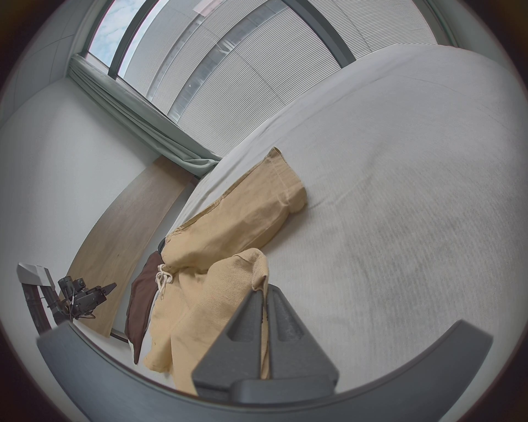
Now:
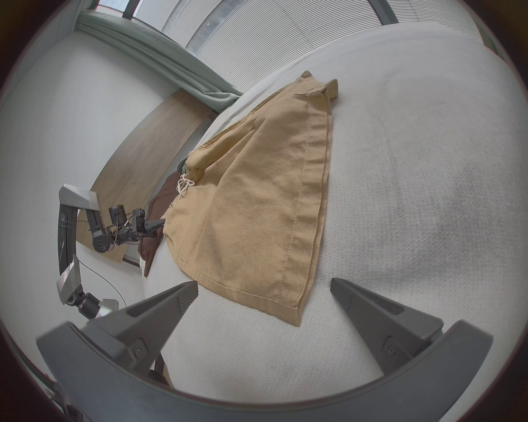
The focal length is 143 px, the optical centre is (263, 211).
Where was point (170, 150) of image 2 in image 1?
[153, 220]
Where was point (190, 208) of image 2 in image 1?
[169, 311]
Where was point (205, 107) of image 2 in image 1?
[187, 173]
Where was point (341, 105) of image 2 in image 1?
[312, 223]
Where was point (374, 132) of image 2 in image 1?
[354, 293]
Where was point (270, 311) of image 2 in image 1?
out of view
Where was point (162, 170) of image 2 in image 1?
[146, 241]
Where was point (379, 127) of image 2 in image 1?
[361, 285]
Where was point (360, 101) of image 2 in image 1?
[336, 219]
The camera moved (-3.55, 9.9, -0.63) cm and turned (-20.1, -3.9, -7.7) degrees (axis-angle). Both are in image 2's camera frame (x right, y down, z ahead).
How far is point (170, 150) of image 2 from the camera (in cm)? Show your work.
Match in image 1: (153, 220)
Lens distortion: too large to triangulate
Depth: about 91.2 cm
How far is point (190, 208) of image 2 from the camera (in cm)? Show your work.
Match in image 1: (169, 311)
Lens distortion: too large to triangulate
Depth: about 30.8 cm
